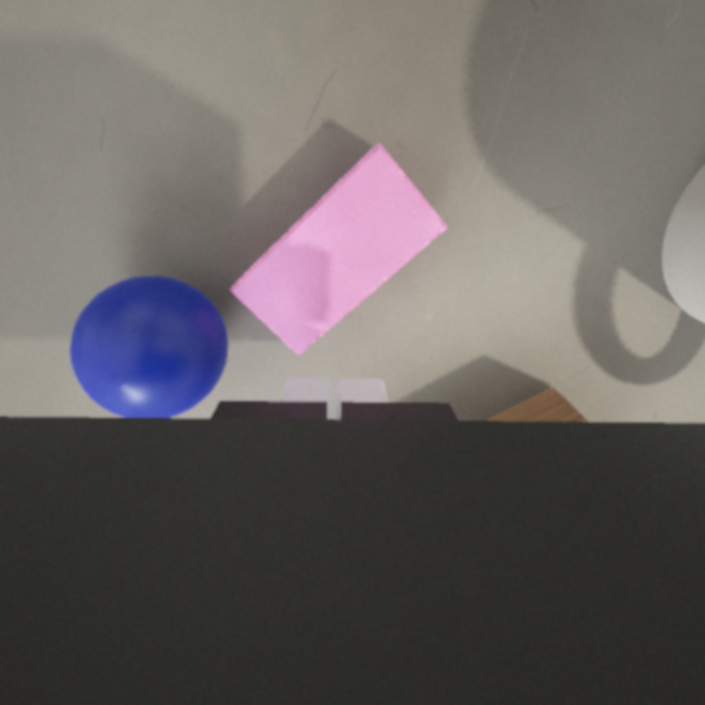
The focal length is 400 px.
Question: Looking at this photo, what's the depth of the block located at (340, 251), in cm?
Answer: 11.3 centimetres

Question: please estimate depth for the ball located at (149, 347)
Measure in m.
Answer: 0.099 metres

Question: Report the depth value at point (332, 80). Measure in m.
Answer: 0.109 metres

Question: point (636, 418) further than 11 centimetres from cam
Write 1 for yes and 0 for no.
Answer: 1

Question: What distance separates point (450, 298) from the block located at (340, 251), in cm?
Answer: 4.6 centimetres

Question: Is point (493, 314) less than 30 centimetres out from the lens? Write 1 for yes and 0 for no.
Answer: 1

